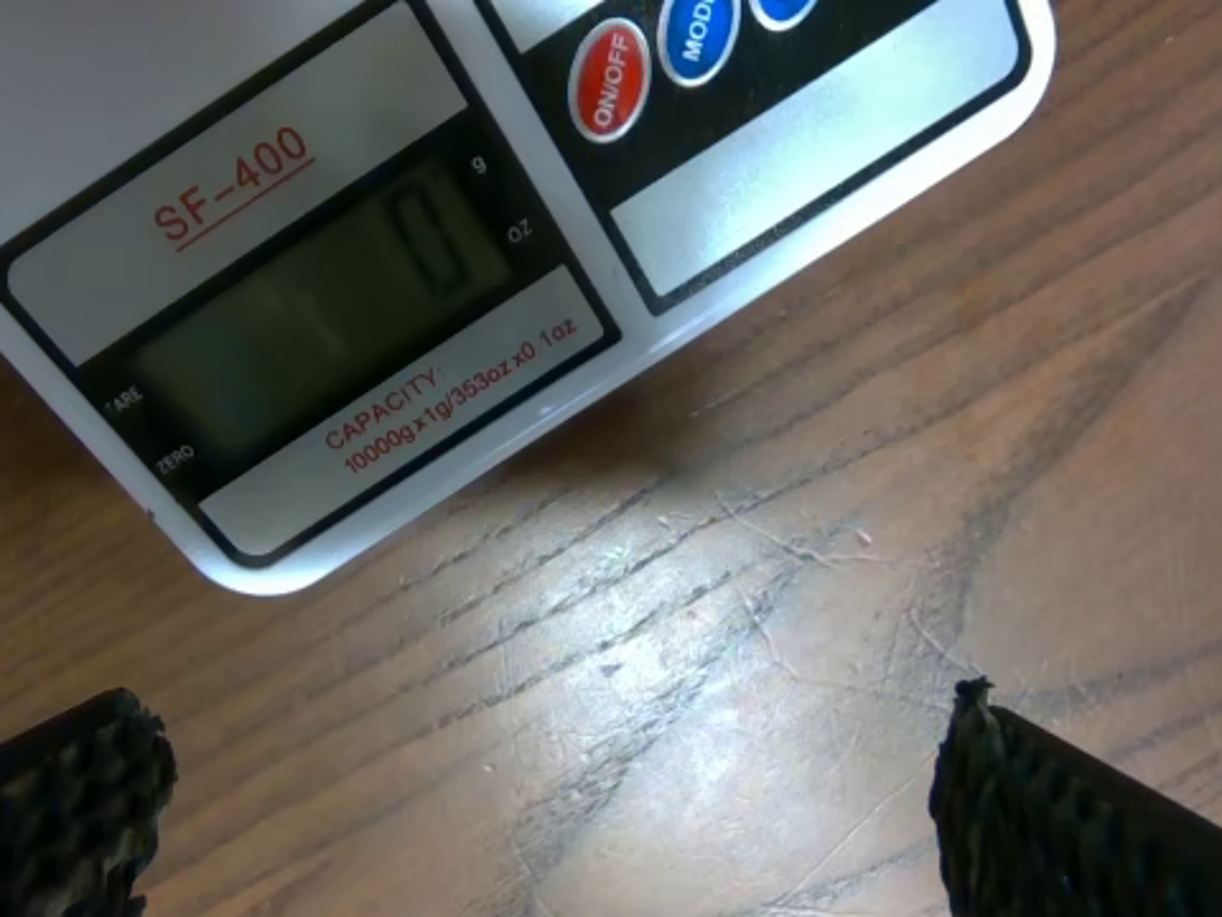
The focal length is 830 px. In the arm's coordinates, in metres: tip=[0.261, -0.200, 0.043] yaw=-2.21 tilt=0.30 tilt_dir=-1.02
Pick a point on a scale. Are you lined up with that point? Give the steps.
Scale: at (327, 230)
Going straight down, the gripper lands at: (520, 592)
Offset right in the picture ≈ -0.028 m
Offset up in the picture ≈ 0.060 m
Picture right, in the arm's axes = (cos(yaw), sin(yaw)) = (cos(-2.21), sin(-2.21)) = (-0.597, -0.803)
Picture up, in the arm's axes = (-sin(yaw), cos(yaw)) = (0.803, -0.597)
Move = offset right * picture right + offset up * picture up = -0.028 * (-0.597, -0.803) + 0.060 * (0.803, -0.597) = (0.065, -0.013) m
Target = tip + move = (0.261, -0.200) + (0.065, -0.013) = (0.326, -0.213) m
Distance to move = sqrt(0.065^2 + (-0.013)^2) = 0.066 m
Lined up (within 0.02 m)? 0.066 >= 0.02, so no
